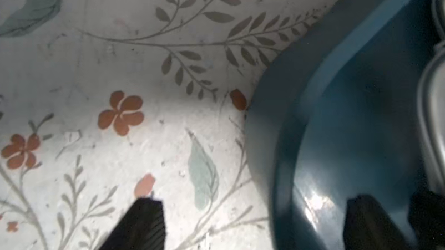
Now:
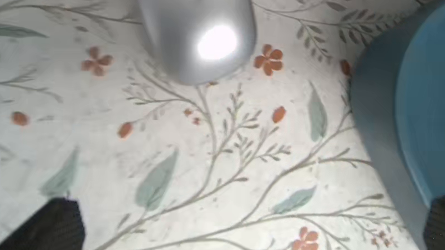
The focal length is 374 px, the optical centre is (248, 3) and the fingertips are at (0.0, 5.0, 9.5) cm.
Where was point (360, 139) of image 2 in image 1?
[261, 195]
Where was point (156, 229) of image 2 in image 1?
out of view
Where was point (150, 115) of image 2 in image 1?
out of view
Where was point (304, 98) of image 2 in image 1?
[182, 155]
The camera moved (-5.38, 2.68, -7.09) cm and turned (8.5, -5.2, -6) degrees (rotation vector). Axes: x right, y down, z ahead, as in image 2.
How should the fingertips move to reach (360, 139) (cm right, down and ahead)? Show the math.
Match in image 1: (261, 195)
Lens distortion: small
Corrected for the turn = (261, 195) rotated by (-8.5, 5.2, 6) degrees = (273, 275)
Disparity in y = 275 - 139 = 136 px
Pixels from centre = 275 - 3 = 272 px
Depth = (focal length * move down - pixels from centre * move ahead) / disparity = (374 * 2.68 - 272 * (-7.09)) / 136 = (1002.32 - (-1928.48)) / 136 = 2930.8 / 136 = 21.6 cm
Right of the camera ≈ 6.5 cm
Down from the camera ≈ 7.3 cm
From the fingertips = (right, down, depth) - fingertips = (6.5, 7.3, 21.6) - (0.0, 5.0, 9.5) = (6.5, 2.3, 12.1) cm
Is that point where the fingertips would close? no
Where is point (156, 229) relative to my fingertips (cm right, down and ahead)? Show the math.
Match in image 1: out of view, so can't triangulate
Estimated depth ≈ 18.9 cm
Right of the camera ≈ -4.6 cm
Down from the camera ≈ 10.7 cm
From the fingertips = (right, down, depth) - fingertips = (-4.6, 10.7, 18.9) - (0.0, 5.0, 9.5) = (-4.6, 5.7, 9.4) cm
Is that point where the fingertips would close? no
